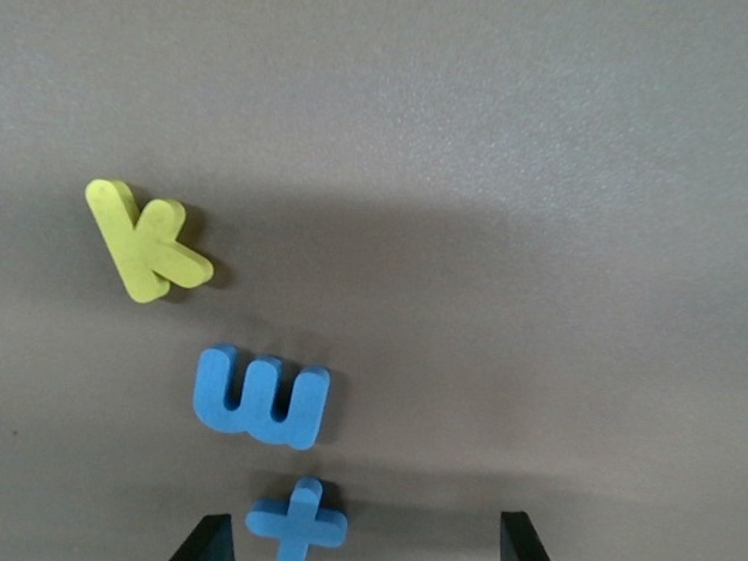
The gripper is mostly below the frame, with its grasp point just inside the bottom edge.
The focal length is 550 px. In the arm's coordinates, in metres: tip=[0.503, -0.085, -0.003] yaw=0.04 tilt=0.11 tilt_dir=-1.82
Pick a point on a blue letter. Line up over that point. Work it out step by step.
Blue letter: at (260, 397)
Spot straight below the gripper: (367, 528)
Offset right in the picture ≈ -0.028 m
Offset up in the picture ≈ 0.045 m
Picture right, in the arm's axes = (cos(yaw), sin(yaw)) = (cos(0.04), sin(0.04)) = (0.999, 0.040)
Picture up, in the arm's axes = (-sin(yaw), cos(yaw)) = (-0.040, 0.999)
Move = offset right × picture right + offset up × picture up = -0.028 × (0.999, 0.040) + 0.045 × (-0.040, 0.999) = (-0.030, 0.044) m
Target = tip + move = (0.503, -0.085) + (-0.030, 0.044) = (0.473, -0.041) m
Distance to move = √((-0.030)² + 0.044²) = 0.053 m
Already lined up (within 0.02 m)? 0.053 ≥ 0.02, so no
